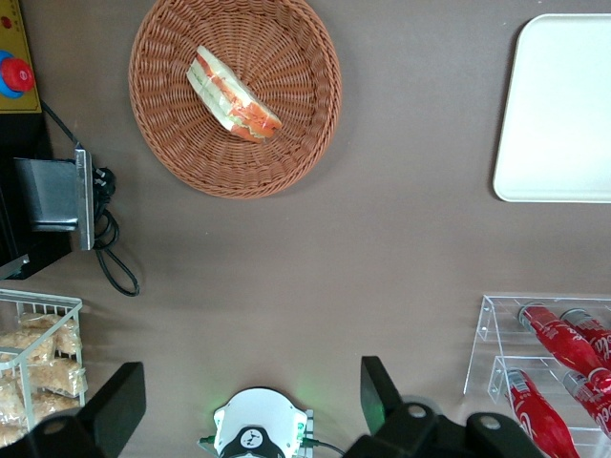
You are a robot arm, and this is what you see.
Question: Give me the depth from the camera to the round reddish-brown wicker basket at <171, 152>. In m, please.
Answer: 0.550m.

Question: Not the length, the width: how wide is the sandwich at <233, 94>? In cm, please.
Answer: 5.5cm, roughly.

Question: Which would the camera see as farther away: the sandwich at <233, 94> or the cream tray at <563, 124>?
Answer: The cream tray is farther.

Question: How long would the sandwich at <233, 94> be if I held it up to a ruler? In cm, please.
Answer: Probably 15.1cm.

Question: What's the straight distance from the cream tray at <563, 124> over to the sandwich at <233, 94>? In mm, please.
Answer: Estimated: 491mm.

